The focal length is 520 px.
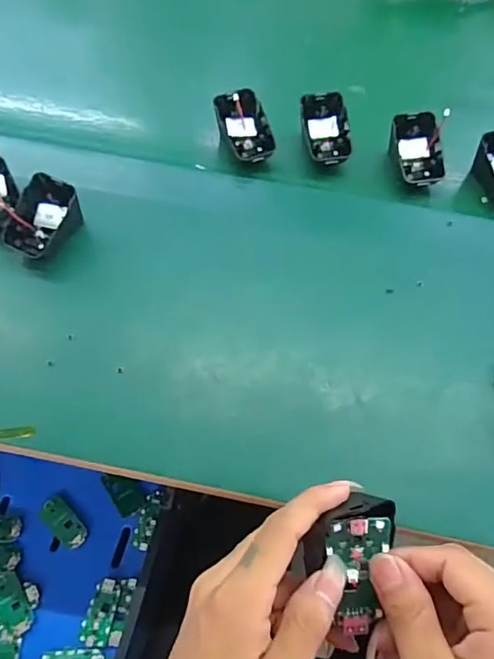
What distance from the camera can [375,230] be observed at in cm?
49.2

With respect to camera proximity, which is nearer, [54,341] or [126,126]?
[54,341]

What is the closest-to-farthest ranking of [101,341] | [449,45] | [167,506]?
[101,341] → [167,506] → [449,45]

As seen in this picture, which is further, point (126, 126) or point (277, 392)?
point (126, 126)

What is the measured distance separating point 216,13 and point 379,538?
88.8cm

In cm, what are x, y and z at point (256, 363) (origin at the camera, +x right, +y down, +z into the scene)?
(0.8, 2.9, 42.3)

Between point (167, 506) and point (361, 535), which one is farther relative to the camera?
point (167, 506)

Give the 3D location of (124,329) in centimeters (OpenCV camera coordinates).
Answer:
(-10.1, 0.2, 43.5)

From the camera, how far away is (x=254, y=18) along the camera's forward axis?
89.2cm

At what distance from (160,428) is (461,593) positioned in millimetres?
247

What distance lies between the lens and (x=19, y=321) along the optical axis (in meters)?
0.433

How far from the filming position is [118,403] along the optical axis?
40.5cm

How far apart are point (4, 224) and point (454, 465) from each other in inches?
16.48

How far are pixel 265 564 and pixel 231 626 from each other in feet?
0.096

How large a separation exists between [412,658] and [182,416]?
0.795 ft

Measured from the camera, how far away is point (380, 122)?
571 mm

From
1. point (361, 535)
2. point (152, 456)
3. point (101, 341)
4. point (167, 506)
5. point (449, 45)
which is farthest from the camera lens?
point (449, 45)

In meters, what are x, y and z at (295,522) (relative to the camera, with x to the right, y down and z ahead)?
(0.022, 0.090, 0.231)

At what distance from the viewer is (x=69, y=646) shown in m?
0.498

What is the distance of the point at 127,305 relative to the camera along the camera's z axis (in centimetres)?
44.3

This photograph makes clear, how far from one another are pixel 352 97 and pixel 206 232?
0.872 ft

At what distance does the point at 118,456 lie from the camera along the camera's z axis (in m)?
0.384

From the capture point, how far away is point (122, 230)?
469 mm
